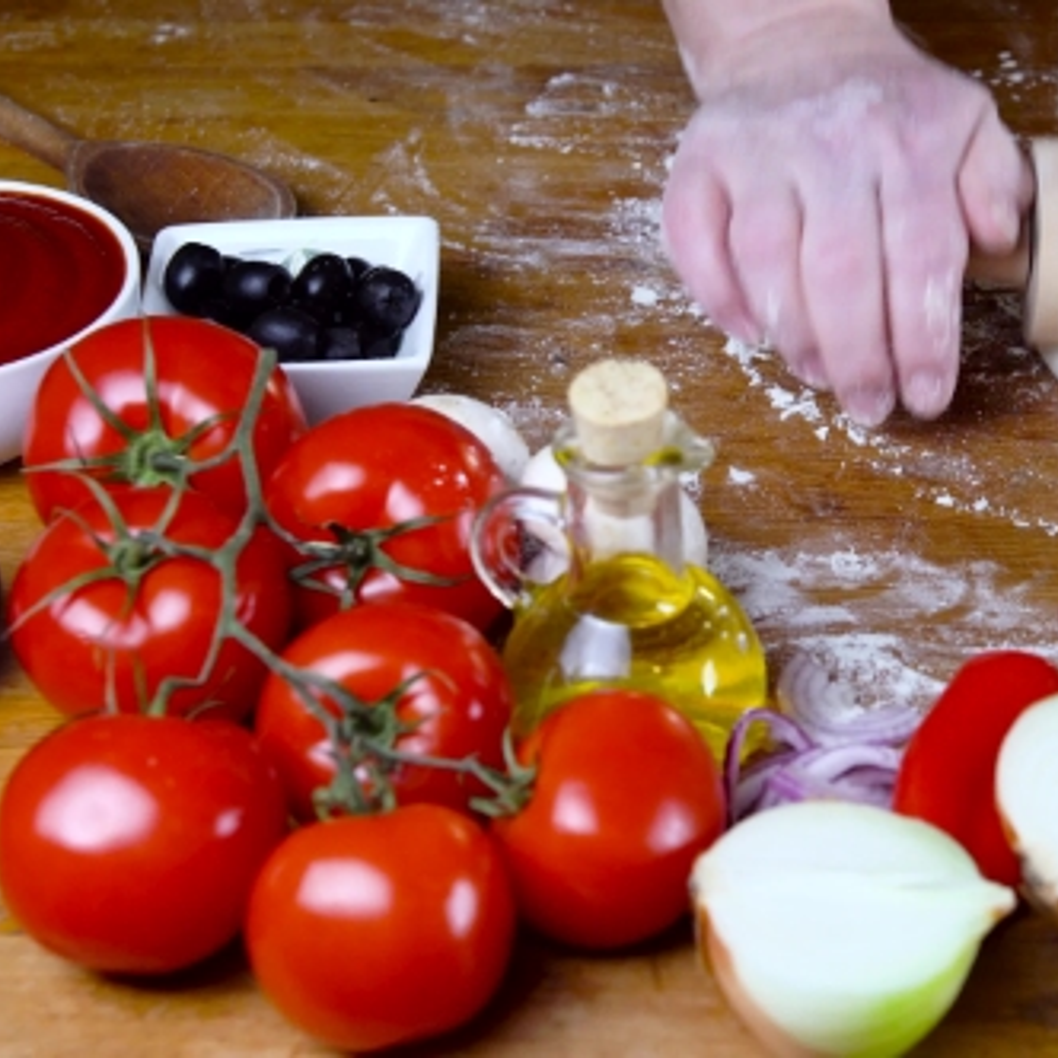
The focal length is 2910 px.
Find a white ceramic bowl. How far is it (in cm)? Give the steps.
Position in the image: (336, 240)
Edge pixels: (160, 231), (434, 339)
Span in pixels = √((434 − 160)² + (339 − 231)²) = 295 px
Actual span ≈ 9.9 cm
Distance from the camera = focal length × actual span / span in pixels = 2910 × 9.9 / 295 = 97.7 cm
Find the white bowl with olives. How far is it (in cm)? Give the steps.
Position in the image: (313, 297)
Edge pixels: (151, 256), (434, 329)
Span in pixels = √((434 − 151)² + (329 − 256)²) = 292 px
Actual span ≈ 9.5 cm
Distance from the camera = focal length × actual span / span in pixels = 2910 × 9.5 / 292 = 94.7 cm
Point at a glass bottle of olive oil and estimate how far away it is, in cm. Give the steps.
Position in the image: (623, 568)
Edge pixels: (594, 364), (718, 753)
Span in pixels = √((718 − 594)² + (753 − 364)²) = 408 px
Actual span ≈ 11.1 cm
Distance from the camera = focal length × actual span / span in pixels = 2910 × 11.1 / 408 = 79.2 cm
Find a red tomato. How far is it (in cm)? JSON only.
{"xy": [135, 839], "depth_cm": 73.0}
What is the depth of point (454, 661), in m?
0.767
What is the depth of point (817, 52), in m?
1.023
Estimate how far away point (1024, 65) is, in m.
1.157
